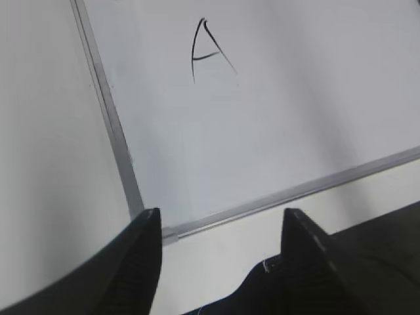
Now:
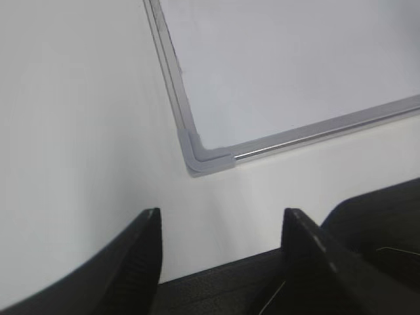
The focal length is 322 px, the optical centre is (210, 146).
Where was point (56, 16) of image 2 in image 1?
[11, 101]
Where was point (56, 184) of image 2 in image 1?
[25, 266]
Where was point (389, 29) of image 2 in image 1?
[296, 123]
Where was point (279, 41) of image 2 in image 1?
[213, 131]
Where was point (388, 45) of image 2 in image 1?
[295, 137]
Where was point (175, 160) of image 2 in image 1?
hidden
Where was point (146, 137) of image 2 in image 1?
[103, 219]
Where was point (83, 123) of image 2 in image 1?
[45, 209]
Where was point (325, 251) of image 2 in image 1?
on the gripper
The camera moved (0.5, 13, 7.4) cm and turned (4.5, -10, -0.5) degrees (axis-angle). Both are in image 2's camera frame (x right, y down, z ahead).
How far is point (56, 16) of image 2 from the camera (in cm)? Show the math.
Same point in image 1: (11, 101)
Lens distortion: small
Without the rotation = (11, 101) rotated by (-4.5, 10, 0.5) degrees = (83, 128)
Disparity in y = 128 − 16 = 112 px
Pixels from centre = 128 − 146 = -18 px
Depth = (focal length × move down − pixels from centre × move ahead) ÷ disparity = (322 × 13 − (-18) × 7.4) ÷ 112 = (4186 − (-133.2)) ÷ 112 = 4319.2 ÷ 112 = 38.6 cm
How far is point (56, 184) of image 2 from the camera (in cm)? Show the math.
Same point in image 1: (25, 266)
Lens distortion: small
Without the rotation = (25, 266) rotated by (-4.5, 10, 0.5) degrees = (88, 283)
Disparity in y = 283 − 184 = 99 px
Pixels from centre = 283 − 146 = 137 px
Depth = (focal length × move down − pixels from centre × move ahead) ÷ disparity = (322 × 13 − 137 × 7.4) ÷ 99 = (4186 − 1013.8) ÷ 99 = 3172.2 ÷ 99 = 32.0 cm
